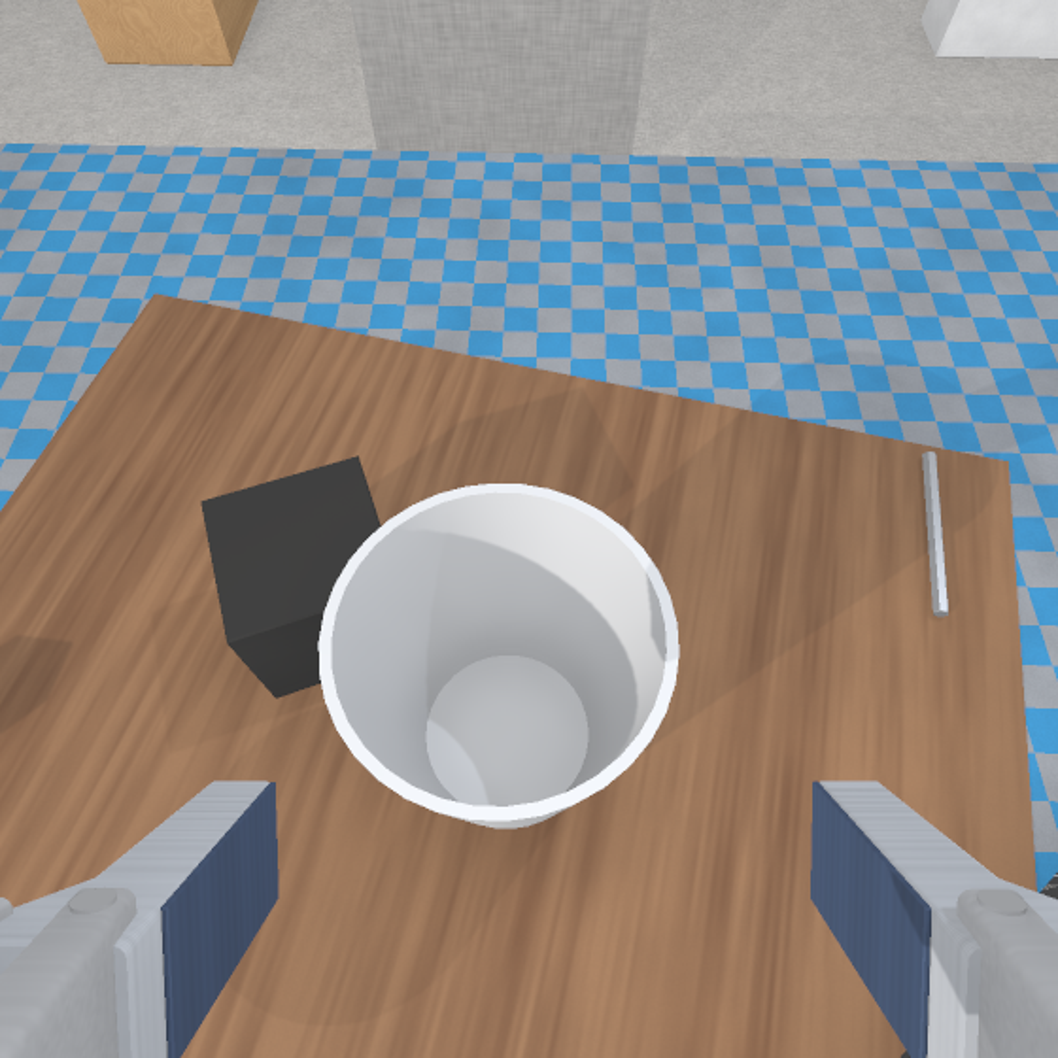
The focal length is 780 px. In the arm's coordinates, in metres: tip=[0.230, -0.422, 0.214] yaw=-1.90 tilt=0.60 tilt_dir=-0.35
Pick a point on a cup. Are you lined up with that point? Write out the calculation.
Cup: at (499, 652)
Where the gripper would land if it went straight down: (535, 908)
Offset right in the image ≈ -0.013 m
Offset up in the image ≈ 0.081 m
Image right, in the arm's axes = (cos(yaw), sin(yaw)) = (cos(-1.90), sin(-1.90)) = (-0.323, -0.946)
Image up, in the arm's axes = (-sin(yaw), cos(yaw)) = (0.946, -0.323)
Move = offset right · image right + offset up · image up = -0.013 · (-0.323, -0.946) + 0.081 · (0.946, -0.323) = (0.081, -0.014) m
Goal = tip + move = (0.230, -0.422) + (0.081, -0.014) = (0.311, -0.436) m
Distance to move = √(0.081² + (-0.014)²) = 0.082 m
Lined up (within 0.02 m)? 0.082 ≥ 0.02, so no
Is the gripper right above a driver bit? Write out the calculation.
Driver bit: at (936, 535)
Where the gripper would land if it went straight down: (535, 908)
Offset right in the image ≈ 0.155 m
Offset up in the image ≈ 0.131 m
Image right, in the arm's axes = (cos(yaw), sin(yaw)) = (cos(-1.90), sin(-1.90)) = (-0.323, -0.946)
Image up, in the arm's axes = (-sin(yaw), cos(yaw)) = (0.946, -0.323)
Move = offset right · image right + offset up · image up = 0.155 · (-0.323, -0.946) + 0.131 · (0.946, -0.323) = (0.074, -0.189) m
Goal = tip + move = (0.230, -0.422) + (0.074, -0.189) = (0.304, -0.611) m
Distance to move = √(0.074² + (-0.189)²) = 0.203 m
Lined up (within 0.02 m)? 0.203 ≥ 0.02, so no
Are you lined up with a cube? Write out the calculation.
Cube: at (286, 565)
Where the gripper would land if it went straight down: (535, 908)
Offset right in the image ≈ -0.078 m
Offset up in the image ≈ 0.091 m
Image right, in the arm's axes = (cos(yaw), sin(yaw)) = (cos(-1.90), sin(-1.90)) = (-0.323, -0.946)
Image up, in the arm's axes = (-sin(yaw), cos(yaw)) = (0.946, -0.323)
Move = offset right · image right + offset up · image up = -0.078 · (-0.323, -0.946) + 0.091 · (0.946, -0.323) = (0.111, 0.044) m
Goal = tip + move = (0.230, -0.422) + (0.111, 0.044) = (0.341, -0.378) m
Distance to move = √(0.111² + 0.044²) = 0.119 m
Lined up (within 0.02 m)? 0.119 ≥ 0.02, so no
